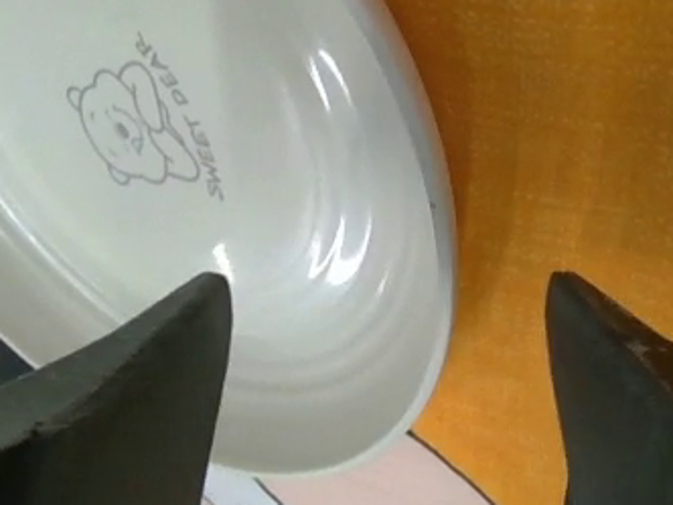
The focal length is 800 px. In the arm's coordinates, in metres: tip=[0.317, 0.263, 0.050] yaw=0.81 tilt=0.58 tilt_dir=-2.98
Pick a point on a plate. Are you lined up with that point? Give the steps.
Plate: at (112, 69)
Spot straight below the gripper: (422, 244)
Error right in the image ≈ -0.092 m
Error up in the image ≈ 0.014 m
Image right, in the arm's axes = (cos(yaw), sin(yaw)) = (cos(0.81), sin(0.81)) = (0.689, 0.724)
Image up, in the arm's axes = (-sin(yaw), cos(yaw)) = (-0.724, 0.689)
Move = error right × image right + error up × image up = -0.092 × (0.689, 0.724) + 0.014 × (-0.724, 0.689) = (-0.074, -0.057) m
New position = tip + move = (0.317, 0.263) + (-0.074, -0.057) = (0.243, 0.206) m
Length of the move = √((-0.074)² + (-0.057)²) = 0.093 m
Lined up (within 0.02 m)? 0.093 ≥ 0.02, so no
